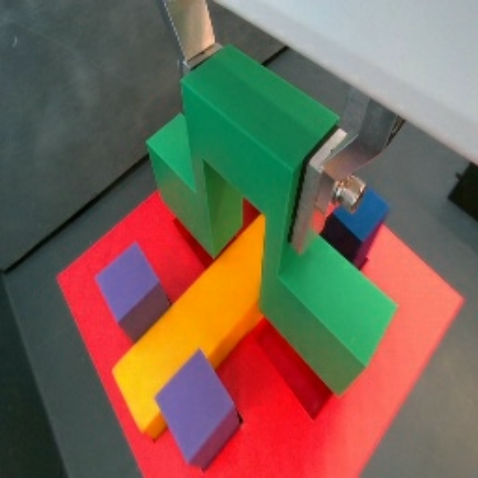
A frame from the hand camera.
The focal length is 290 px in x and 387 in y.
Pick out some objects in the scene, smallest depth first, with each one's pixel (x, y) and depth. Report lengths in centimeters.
purple block: [196, 407], 14.5 cm
purple block: [129, 286], 17.5 cm
blue block: [351, 234], 18.3 cm
red square board: [277, 435], 18.7 cm
yellow block: [219, 309], 19.5 cm

